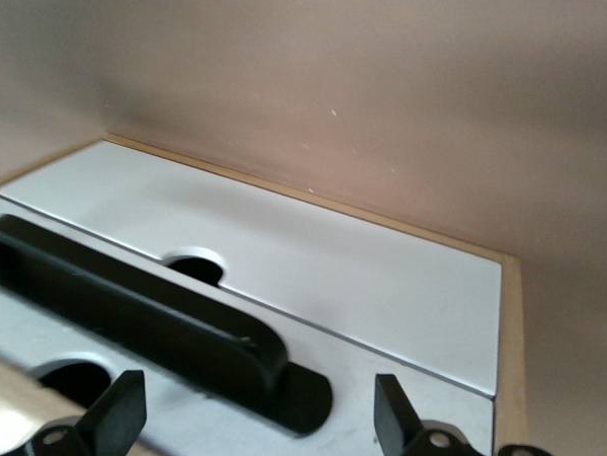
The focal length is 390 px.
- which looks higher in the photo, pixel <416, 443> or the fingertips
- The fingertips are higher in the photo.
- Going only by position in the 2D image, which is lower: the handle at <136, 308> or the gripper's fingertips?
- The gripper's fingertips are lower in the 2D image.
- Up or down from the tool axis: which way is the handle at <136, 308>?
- Go up.
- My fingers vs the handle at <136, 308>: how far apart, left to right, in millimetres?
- Roughly 57 mm left.
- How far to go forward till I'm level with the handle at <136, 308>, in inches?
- The handle at <136, 308> is 0.6 in ahead.
